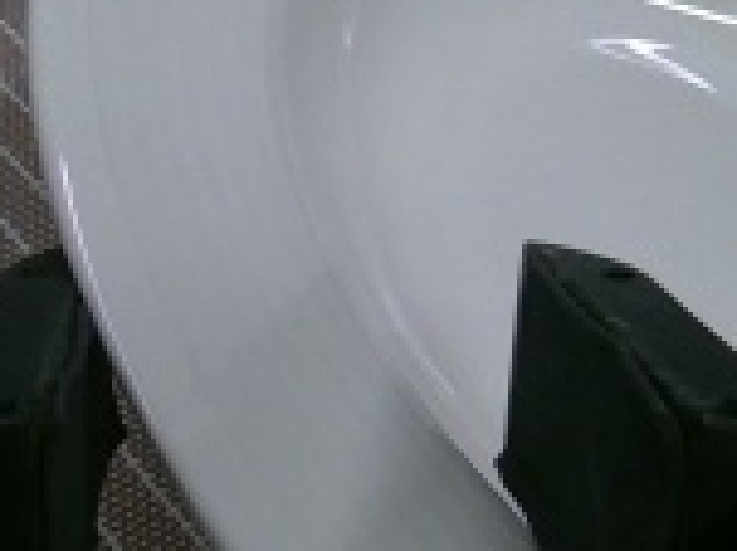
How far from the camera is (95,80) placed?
0.095 meters

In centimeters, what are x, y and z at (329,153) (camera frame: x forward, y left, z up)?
(14.0, 0.6, 1.6)

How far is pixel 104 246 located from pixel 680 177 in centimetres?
12.3

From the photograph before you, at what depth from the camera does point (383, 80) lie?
0.163m

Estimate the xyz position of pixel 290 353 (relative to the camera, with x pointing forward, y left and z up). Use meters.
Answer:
(0.092, 0.007, -0.007)

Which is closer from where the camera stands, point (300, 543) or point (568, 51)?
point (300, 543)

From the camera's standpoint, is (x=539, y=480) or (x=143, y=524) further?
(x=143, y=524)

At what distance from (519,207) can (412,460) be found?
8.2 cm

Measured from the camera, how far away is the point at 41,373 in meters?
0.075

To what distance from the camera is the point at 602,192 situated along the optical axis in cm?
17.7

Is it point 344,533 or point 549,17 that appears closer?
point 344,533

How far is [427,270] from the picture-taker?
0.149 m

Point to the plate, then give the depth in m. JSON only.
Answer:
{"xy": [661, 60], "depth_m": 0.194}

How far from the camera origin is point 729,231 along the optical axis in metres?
0.184

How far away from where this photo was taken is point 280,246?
0.320ft

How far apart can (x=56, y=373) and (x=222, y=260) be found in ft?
0.070

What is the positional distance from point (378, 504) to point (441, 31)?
102 millimetres

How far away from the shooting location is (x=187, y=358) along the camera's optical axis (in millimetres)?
87
